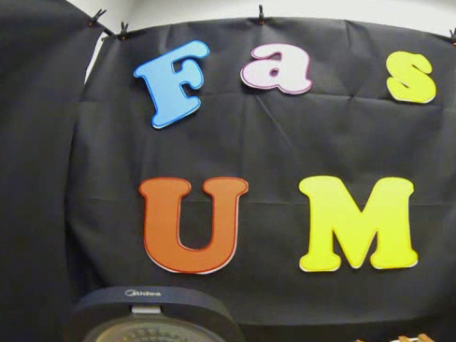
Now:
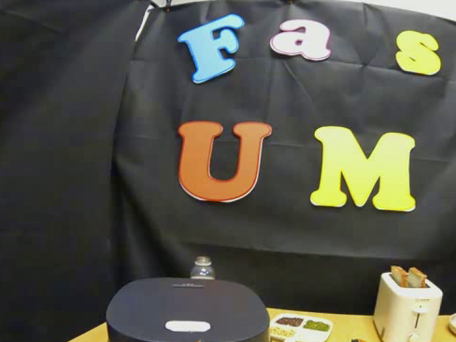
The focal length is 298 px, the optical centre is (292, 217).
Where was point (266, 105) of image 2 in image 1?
[240, 153]
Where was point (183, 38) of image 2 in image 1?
[140, 72]
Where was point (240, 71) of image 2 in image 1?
[207, 111]
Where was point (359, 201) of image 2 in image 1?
[355, 262]
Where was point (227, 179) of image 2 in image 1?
[201, 247]
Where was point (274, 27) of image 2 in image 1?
[244, 55]
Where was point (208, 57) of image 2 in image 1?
[170, 95]
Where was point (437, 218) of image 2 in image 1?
[442, 270]
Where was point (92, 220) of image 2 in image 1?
[54, 296]
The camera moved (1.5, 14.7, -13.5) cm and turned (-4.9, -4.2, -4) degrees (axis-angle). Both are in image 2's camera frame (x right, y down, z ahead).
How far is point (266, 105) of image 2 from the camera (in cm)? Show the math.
In image 1: (240, 153)
Lens distortion: too large to triangulate
Depth ≈ 96.0 cm
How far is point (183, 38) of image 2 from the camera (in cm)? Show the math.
In image 1: (140, 72)
Lens distortion: too large to triangulate
Depth ≈ 95.3 cm
